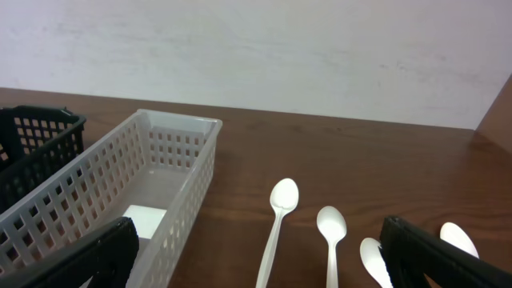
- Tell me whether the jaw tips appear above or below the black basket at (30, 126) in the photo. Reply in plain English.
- The jaw tips appear below the black basket at (30, 126) in the photo.
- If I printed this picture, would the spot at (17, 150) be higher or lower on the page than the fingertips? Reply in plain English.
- The spot at (17, 150) is higher in the picture.
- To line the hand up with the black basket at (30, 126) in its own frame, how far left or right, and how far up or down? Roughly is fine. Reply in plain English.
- Aligning the claw with the black basket at (30, 126) in the tool frame takes 30 centimeters left and 5 centimeters down.
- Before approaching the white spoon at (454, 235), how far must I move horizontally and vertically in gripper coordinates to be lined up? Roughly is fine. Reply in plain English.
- To center the white spoon at (454, 235) on the tool axis, the gripper moves 25 centimeters right and 17 centimeters down.
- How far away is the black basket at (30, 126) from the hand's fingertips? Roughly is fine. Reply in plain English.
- About 40 centimeters from the black basket.
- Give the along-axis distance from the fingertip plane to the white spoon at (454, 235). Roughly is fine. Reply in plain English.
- 17 centimeters ahead.
